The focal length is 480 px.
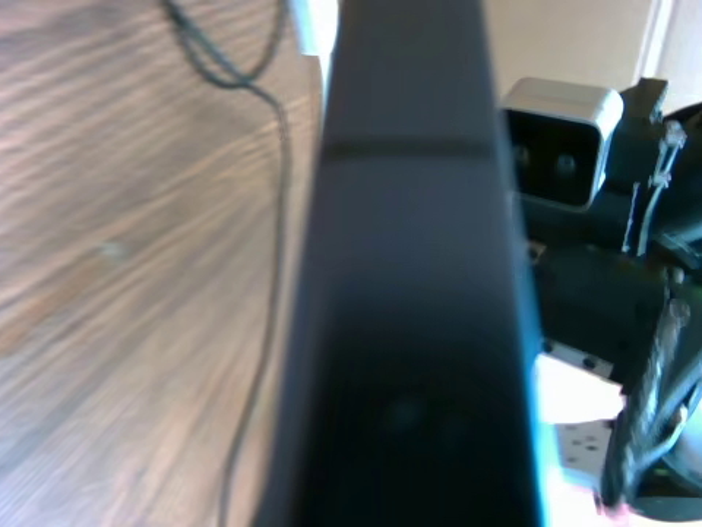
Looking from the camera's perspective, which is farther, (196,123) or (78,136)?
(196,123)

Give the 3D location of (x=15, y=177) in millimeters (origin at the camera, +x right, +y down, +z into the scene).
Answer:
(-150, -38, 219)

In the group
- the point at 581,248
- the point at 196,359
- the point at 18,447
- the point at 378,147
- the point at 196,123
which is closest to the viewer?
the point at 378,147

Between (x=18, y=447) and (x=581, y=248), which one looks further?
(x=18, y=447)

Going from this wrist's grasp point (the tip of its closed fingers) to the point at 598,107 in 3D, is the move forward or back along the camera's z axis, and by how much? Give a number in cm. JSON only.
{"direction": "forward", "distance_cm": 7.1}

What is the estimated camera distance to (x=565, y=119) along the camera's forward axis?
0.168 meters

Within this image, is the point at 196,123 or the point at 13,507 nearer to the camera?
the point at 13,507

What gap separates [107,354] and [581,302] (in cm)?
25.7

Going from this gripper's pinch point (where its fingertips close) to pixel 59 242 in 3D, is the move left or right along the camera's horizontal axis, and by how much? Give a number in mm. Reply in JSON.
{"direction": "left", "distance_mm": 149}

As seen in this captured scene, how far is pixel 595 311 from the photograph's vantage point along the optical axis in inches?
7.90

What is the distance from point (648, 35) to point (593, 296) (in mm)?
770

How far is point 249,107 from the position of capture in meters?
0.407

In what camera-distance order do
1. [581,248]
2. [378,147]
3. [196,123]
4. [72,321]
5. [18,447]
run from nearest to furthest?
1. [378,147]
2. [581,248]
3. [18,447]
4. [72,321]
5. [196,123]

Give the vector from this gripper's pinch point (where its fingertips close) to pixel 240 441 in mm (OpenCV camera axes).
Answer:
(-107, 134, 358)

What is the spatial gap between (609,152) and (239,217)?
298 millimetres

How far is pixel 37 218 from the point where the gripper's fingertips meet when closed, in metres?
0.211

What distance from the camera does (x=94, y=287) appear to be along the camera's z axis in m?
0.268

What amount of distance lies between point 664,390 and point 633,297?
43 mm

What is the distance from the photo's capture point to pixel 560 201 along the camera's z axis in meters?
0.193

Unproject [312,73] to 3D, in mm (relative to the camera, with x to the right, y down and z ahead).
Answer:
(-42, -209, 527)

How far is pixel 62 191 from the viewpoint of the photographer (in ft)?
0.796

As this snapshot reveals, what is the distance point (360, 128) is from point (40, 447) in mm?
259

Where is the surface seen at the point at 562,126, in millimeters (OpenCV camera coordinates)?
(77, -50, 170)

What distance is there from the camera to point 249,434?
47.2 cm

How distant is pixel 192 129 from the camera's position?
337 mm

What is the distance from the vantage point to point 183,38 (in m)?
0.317

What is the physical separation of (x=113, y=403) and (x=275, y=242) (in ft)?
0.748
